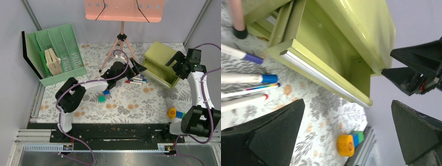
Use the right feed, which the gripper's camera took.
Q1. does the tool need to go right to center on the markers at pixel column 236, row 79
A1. nope

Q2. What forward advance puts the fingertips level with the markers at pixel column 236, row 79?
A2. 6.3 cm

